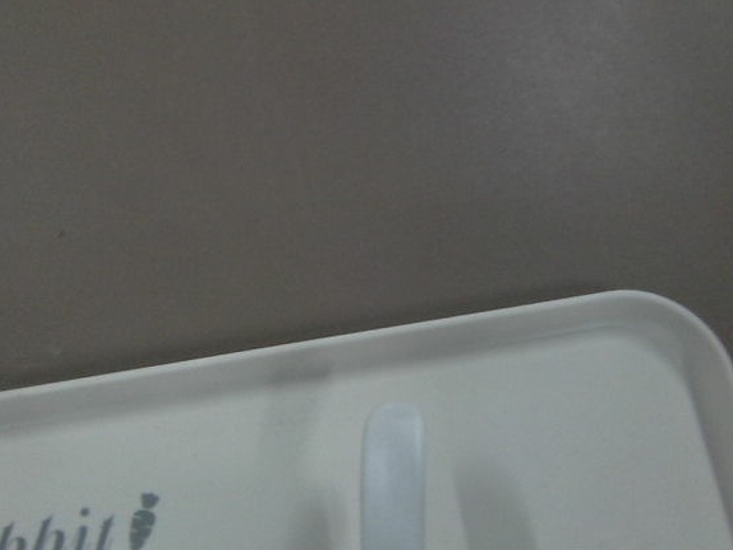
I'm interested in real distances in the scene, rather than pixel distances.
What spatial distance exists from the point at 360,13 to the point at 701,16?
0.143 m

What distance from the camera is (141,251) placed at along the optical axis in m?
0.214

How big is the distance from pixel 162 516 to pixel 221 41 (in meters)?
0.174

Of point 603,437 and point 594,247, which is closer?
point 603,437

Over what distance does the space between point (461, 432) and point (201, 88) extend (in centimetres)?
15.8

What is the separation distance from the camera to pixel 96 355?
202 millimetres

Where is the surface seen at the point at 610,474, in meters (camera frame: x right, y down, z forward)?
(0.080, 0.065, 0.203)

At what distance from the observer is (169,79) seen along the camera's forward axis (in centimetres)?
23.6

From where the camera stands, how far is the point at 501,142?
9.40 inches

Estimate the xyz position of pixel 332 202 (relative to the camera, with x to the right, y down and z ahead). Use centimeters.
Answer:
(-1.2, -2.6, 22.6)

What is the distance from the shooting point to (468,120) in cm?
24.0

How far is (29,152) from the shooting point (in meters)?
0.222

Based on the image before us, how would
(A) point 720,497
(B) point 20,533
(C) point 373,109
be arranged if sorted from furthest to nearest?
1. (C) point 373,109
2. (A) point 720,497
3. (B) point 20,533

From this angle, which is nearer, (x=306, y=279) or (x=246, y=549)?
(x=246, y=549)

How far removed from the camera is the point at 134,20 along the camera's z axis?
242mm

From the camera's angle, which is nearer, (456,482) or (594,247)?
(456,482)

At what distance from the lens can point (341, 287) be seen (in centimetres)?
21.6

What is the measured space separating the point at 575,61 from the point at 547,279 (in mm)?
94

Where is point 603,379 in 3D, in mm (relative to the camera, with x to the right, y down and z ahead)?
(81, 36, 212)

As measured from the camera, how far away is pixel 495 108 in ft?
0.797

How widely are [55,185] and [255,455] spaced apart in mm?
120

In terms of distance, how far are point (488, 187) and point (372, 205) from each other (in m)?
0.044

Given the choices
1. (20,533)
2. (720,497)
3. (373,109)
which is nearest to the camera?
(20,533)
